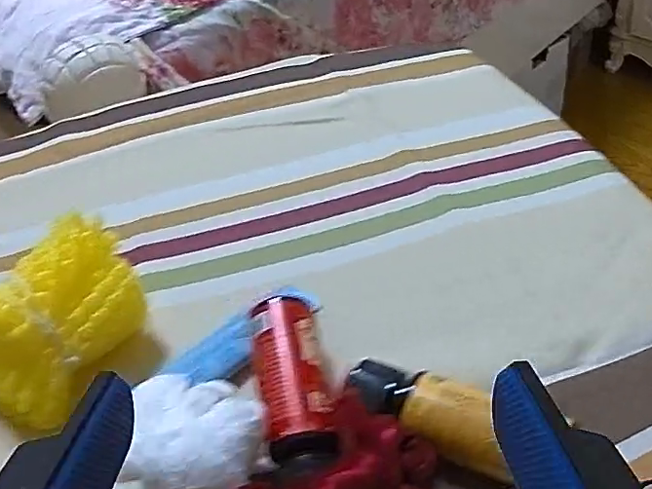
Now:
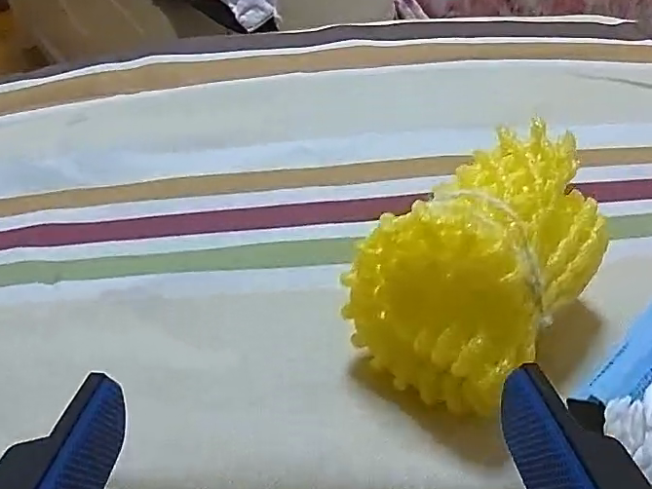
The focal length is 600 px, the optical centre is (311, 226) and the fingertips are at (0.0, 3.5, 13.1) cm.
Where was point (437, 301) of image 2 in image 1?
out of view
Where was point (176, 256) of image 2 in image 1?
out of view
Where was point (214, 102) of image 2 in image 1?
out of view
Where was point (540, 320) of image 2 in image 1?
[64, 360]
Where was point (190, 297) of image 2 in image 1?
out of view
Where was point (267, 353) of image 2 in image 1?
out of view
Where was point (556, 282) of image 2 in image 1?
[80, 331]
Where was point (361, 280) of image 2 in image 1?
out of view
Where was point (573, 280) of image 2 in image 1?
[101, 326]
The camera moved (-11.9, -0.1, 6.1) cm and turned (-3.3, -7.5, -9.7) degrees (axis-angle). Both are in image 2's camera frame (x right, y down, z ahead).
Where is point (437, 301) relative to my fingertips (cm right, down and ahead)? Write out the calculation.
Same point in image 1: out of view, so can't triangulate
Estimated depth ≈ 13.5 cm
Right of the camera = (x - centre x) × depth / focal length = (437 - 311) × 13.5 / 600 = 2.8 cm
Down from the camera = (y - centre y) × depth / focal length = (301 - 226) × 13.5 / 600 = 1.7 cm
Offset = (right, down, depth) - fingertips = (2.8, 1.7, 13.5) - (0.0, 3.5, 13.1) = (2.8, -1.8, 0.4) cm
Between the fingers? maybe
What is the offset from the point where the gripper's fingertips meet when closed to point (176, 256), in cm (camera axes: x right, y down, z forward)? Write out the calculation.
Same point in image 1: out of view, so can't triangulate
Estimated depth ≈ 19.6 cm
Right of the camera = (x - centre x) × depth / focal length = (176 - 311) × 19.6 / 600 = -4.4 cm
Down from the camera = (y - centre y) × depth / focal length = (256 - 226) × 19.6 / 600 = 1.0 cm
Offset = (right, down, depth) - fingertips = (-4.4, 1.0, 19.6) - (0.0, 3.5, 13.1) = (-4.4, -2.5, 6.5) cm
Between the fingers? no
